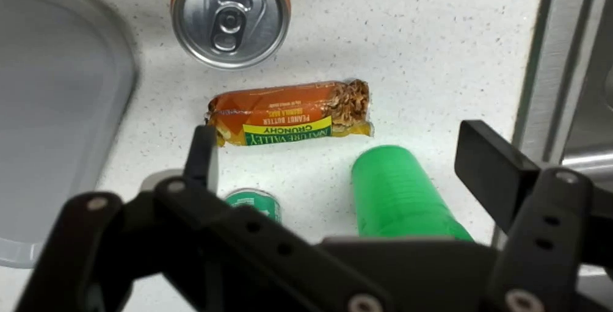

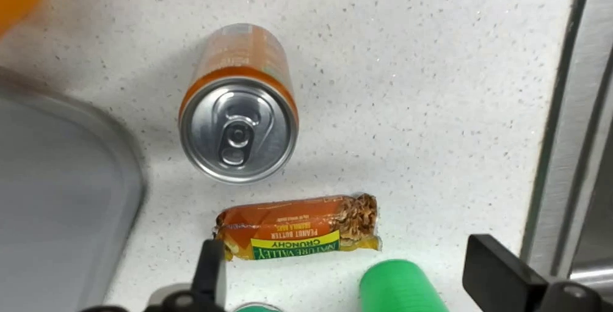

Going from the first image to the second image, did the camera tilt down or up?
up

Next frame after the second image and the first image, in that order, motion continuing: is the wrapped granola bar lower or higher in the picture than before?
higher

